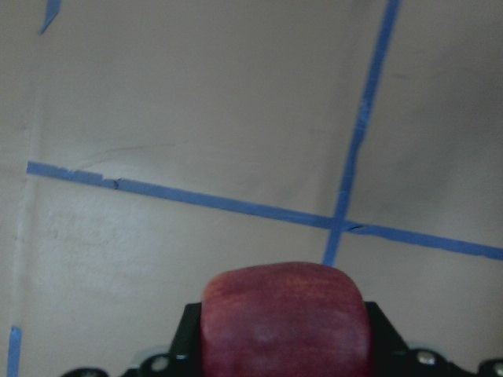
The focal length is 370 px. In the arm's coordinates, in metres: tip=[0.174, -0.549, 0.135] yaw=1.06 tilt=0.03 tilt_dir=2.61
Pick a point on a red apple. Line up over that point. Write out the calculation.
Red apple: at (281, 320)
Where the gripper would land: (280, 320)
Offset right in the picture ≈ -0.001 m
Offset up in the picture ≈ 0.012 m
Picture right, in the arm's axes = (cos(yaw), sin(yaw)) = (cos(1.06), sin(1.06)) = (0.489, 0.872)
Picture up, in the arm's axes = (-sin(yaw), cos(yaw)) = (-0.872, 0.489)
Move = offset right × picture right + offset up × picture up = -0.001 × (0.489, 0.872) + 0.012 × (-0.872, 0.489) = (-0.011, 0.005) m
Goal = tip + move = (0.174, -0.549) + (-0.011, 0.005) = (0.163, -0.544) m
Distance to move = √((-0.011)² + 0.005²) = 0.012 m
Already lined up (within 0.02 m)? 0.012 < 0.02, so yes
